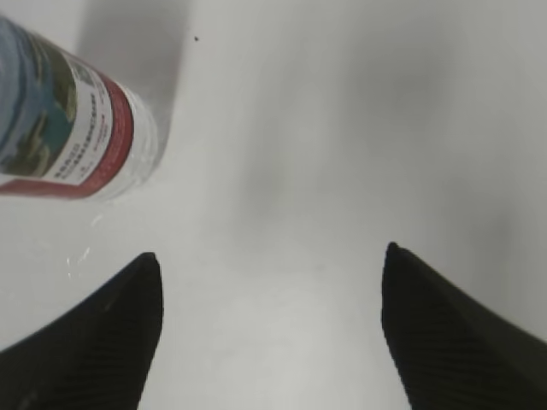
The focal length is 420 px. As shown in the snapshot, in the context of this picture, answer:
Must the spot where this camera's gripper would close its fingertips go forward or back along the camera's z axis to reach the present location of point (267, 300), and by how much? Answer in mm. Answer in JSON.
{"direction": "forward", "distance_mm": 90}

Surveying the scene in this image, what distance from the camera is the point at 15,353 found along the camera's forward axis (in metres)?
0.072

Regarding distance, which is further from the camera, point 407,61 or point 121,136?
point 407,61

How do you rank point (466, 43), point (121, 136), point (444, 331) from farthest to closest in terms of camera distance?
point (466, 43), point (121, 136), point (444, 331)

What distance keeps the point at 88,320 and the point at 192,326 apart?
0.462ft

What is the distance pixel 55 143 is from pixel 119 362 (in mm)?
84

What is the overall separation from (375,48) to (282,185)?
3.35 inches

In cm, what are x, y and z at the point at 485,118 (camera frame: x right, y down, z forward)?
(10.2, -3.4, 20.4)

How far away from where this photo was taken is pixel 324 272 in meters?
0.209

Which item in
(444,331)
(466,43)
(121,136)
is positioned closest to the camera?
(444,331)

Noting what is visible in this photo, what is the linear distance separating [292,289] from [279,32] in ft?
0.443

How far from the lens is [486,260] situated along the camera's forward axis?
199 mm

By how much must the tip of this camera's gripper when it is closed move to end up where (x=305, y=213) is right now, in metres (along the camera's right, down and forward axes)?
(0.016, -0.013, 0.091)

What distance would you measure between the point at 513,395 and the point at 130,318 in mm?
76

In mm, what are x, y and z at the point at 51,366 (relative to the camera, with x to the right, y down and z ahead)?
(-36, 28, 67)

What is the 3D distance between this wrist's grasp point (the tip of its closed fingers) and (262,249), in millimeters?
93

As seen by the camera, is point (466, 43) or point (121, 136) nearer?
point (121, 136)

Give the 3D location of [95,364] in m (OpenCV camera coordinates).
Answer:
(-0.033, 0.032, 0.078)

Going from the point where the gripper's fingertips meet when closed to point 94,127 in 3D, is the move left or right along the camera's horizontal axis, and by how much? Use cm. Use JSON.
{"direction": "left", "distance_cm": 6.7}

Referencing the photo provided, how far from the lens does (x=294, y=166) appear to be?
21.5 centimetres

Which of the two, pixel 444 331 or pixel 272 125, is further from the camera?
pixel 272 125

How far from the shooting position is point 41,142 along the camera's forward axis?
136 mm

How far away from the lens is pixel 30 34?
139 mm

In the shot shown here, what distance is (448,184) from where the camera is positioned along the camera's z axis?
20.4 centimetres

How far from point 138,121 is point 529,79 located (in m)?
0.187

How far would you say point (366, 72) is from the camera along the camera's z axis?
21.5 cm

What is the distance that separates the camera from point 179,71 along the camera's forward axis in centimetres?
22.9
